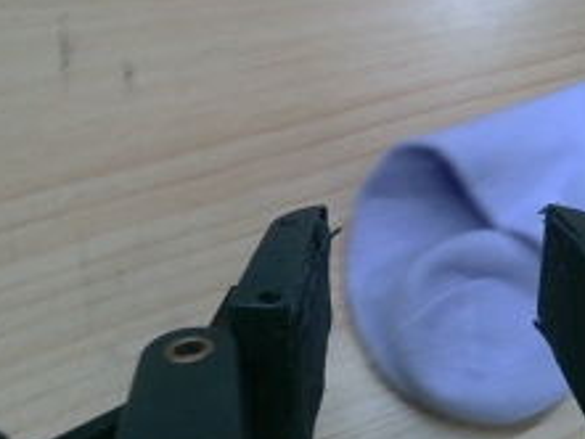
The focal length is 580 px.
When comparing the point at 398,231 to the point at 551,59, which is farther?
the point at 551,59

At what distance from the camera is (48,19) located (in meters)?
0.232

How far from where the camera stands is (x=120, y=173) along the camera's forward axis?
191mm

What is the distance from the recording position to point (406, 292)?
6.05 inches

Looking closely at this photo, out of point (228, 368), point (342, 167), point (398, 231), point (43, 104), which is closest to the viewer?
point (228, 368)

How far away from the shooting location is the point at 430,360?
14.2 centimetres

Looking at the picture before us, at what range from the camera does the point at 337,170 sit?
0.188 meters

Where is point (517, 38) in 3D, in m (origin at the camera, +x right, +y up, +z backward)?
(0.090, 0.072, -0.218)

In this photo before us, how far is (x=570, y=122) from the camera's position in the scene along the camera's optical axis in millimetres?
184

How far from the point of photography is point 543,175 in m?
0.173

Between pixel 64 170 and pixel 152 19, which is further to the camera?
pixel 152 19

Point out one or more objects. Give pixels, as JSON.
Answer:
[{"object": "sock", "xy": [530, 260]}]

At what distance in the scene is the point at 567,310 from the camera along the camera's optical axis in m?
0.086

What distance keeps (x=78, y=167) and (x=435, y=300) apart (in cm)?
12.0

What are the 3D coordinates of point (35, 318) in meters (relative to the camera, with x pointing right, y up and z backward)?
(-0.068, -0.027, -0.166)

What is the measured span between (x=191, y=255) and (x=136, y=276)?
0.64 inches

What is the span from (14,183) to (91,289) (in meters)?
0.047
